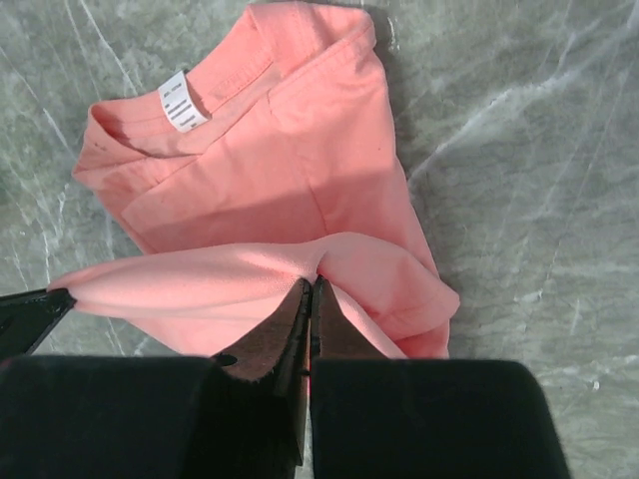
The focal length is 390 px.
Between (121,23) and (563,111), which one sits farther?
(121,23)

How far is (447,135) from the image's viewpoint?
0.21 metres

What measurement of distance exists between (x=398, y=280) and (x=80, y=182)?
26.7 cm

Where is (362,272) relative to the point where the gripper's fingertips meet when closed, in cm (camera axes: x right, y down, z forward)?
(2.4, 0.0, 5.3)

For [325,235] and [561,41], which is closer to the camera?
[561,41]

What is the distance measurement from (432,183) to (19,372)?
220 mm

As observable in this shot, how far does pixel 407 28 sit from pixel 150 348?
0.42 m

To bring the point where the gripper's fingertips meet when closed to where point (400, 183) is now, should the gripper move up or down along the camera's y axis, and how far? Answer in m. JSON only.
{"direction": "up", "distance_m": 0.050}

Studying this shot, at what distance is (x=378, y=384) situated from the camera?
0.106ft

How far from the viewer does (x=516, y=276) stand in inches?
9.55

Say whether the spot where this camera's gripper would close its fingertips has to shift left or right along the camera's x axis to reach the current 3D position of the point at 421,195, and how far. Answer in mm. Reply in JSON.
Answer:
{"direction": "right", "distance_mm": 62}

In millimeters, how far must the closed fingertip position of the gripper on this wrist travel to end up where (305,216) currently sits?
118

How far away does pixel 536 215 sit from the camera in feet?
0.72

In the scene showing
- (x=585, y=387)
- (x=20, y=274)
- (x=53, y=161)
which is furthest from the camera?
(x=20, y=274)

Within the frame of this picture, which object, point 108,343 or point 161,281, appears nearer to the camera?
point 161,281

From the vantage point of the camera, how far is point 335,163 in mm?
233

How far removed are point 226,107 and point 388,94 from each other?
0.10 metres

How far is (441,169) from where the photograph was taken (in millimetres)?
225

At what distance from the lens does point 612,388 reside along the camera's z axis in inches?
10.23

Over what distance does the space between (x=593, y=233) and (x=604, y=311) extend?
56 mm

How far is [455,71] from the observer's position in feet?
0.65

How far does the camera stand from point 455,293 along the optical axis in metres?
0.25

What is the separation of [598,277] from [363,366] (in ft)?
0.81

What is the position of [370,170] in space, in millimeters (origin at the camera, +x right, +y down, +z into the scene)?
(25, -39, 227)

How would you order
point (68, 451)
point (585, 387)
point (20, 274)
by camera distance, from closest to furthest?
point (68, 451) < point (585, 387) < point (20, 274)

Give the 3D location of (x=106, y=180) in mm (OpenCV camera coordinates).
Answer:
(-174, -45, 307)

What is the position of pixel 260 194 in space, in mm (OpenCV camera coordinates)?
(-46, -30, 268)
